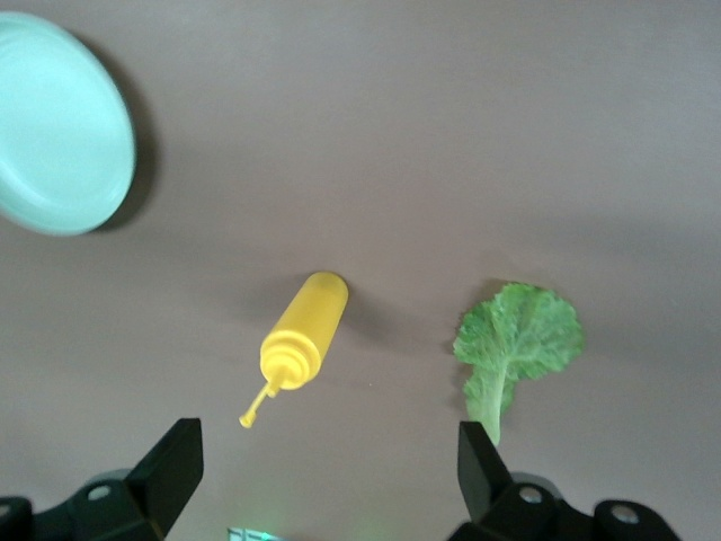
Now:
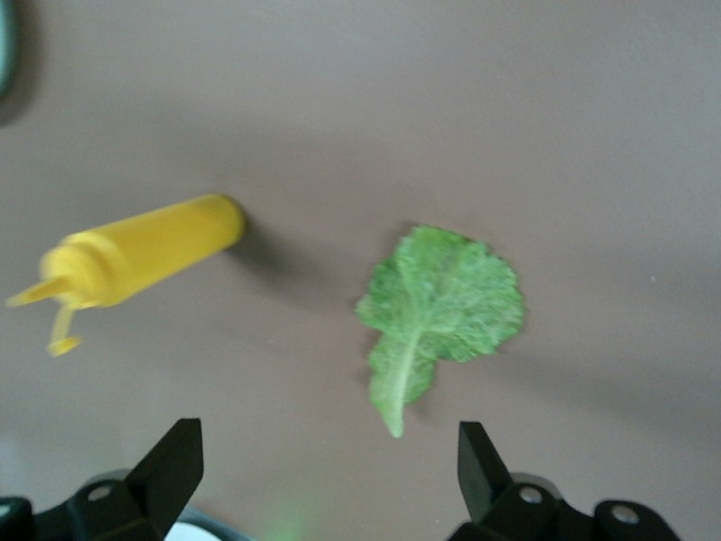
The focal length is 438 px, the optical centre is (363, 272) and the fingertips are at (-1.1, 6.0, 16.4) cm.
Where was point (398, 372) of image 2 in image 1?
[493, 394]
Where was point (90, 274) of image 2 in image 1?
[296, 361]
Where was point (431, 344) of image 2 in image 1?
[513, 369]
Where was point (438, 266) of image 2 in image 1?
[517, 310]
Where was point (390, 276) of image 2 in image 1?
[477, 321]
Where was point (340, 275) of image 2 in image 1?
[433, 325]
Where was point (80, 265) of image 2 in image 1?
[287, 356]
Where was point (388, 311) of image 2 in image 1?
[477, 348]
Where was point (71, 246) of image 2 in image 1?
[276, 342]
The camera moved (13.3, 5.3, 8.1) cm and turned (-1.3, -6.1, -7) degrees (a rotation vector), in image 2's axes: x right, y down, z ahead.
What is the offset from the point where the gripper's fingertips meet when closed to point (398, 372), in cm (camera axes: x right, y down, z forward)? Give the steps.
Match in image 1: (493, 394)
Lens distortion: small
Without the rotation = (493, 394) rotated by (1.3, 6.1, 7) degrees = (528, 406)
Disparity in x = 528 - 398 = 130 px
Pixels from centre = 528 - 363 = 165 px
Depth = (focal length * move right - pixels from centre * move ahead) / disparity = (438 * 13.3 - 165 * 8.1) / 130 = (5825.4 - 1336.5) / 130 = 4488.9 / 130 = 34.5 cm
Right of the camera = (x - centre x) * depth / focal length = (398 - 363) * 34.5 / 438 = 2.8 cm
Down from the camera = (y - centre y) * depth / focal length = (372 - 272) * 34.5 / 438 = 7.9 cm
Offset = (right, down, depth) - fingertips = (2.8, 7.9, 34.5) - (-1.1, 6.0, 16.4) = (3.9, 1.9, 18.1) cm
Would the fingertips close on that exact spot? no
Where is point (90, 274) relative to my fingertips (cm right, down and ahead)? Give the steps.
Match in image 1: (296, 361)
Lens distortion: small
Without the rotation = (296, 361) rotated by (1.3, 6.1, 7) degrees = (334, 344)
Disparity in x = 334 - 90 = 244 px
Pixels from centre = 334 - 363 = -29 px
Depth = (focal length * move right - pixels from centre * move ahead) / disparity = (438 * 13.3 - (-29) * 8.1) / 244 = (5825.4 - (-234.9)) / 244 = 6060.3 / 244 = 24.8 cm
Right of the camera = (x - centre x) * depth / focal length = (90 - 363) * 24.8 / 438 = -15.5 cm
Down from the camera = (y - centre y) * depth / focal length = (274 - 272) * 24.8 / 438 = 0.1 cm
Offset = (right, down, depth) - fingertips = (-15.5, 0.1, 24.8) - (-1.1, 6.0, 16.4) = (-14.4, -5.9, 8.4) cm
Would the fingertips close on that exact spot? no
